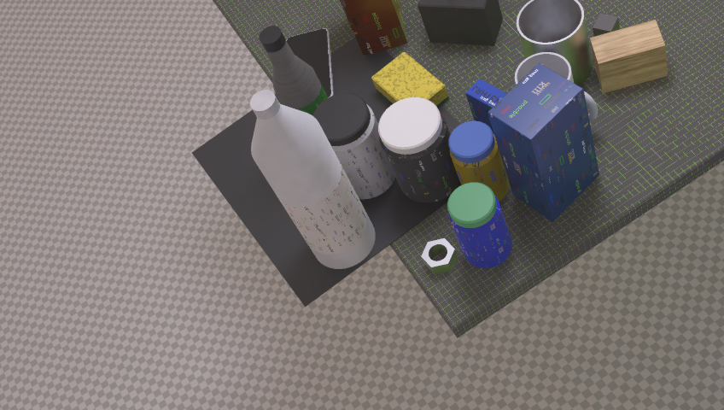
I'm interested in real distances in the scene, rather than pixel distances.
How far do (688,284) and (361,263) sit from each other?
2.881 feet

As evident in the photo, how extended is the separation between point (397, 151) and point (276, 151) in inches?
7.44

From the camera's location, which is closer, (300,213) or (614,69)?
(300,213)

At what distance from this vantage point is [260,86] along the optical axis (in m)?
2.631

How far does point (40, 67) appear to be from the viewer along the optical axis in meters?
2.898

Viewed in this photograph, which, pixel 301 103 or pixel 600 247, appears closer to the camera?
pixel 301 103

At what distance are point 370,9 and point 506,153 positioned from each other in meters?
0.351

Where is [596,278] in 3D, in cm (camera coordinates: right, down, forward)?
(45.7, 14.2, 210.2)

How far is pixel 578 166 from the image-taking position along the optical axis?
1.342m

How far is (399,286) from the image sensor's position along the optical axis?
2.218 m

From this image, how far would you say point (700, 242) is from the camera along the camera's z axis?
81.92 inches

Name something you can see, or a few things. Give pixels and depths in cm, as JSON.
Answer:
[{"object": "jar", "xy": [418, 149], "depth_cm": 134.5}, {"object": "bottle", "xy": [310, 182], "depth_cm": 126.6}]

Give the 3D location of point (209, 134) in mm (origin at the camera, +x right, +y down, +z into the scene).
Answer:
(-367, -170, 2594)

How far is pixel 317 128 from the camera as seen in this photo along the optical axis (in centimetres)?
125.3

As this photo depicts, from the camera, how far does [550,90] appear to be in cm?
126.0

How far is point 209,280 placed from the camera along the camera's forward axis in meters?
2.362

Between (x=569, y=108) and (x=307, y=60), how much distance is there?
515mm

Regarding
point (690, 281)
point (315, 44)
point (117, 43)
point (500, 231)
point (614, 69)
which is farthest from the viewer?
point (117, 43)
